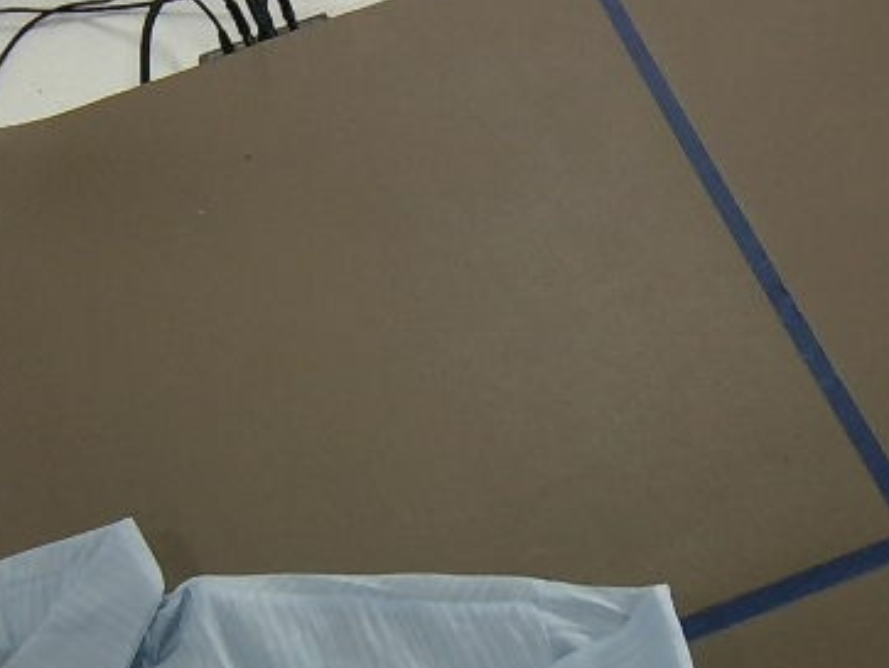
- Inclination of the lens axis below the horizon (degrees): 56
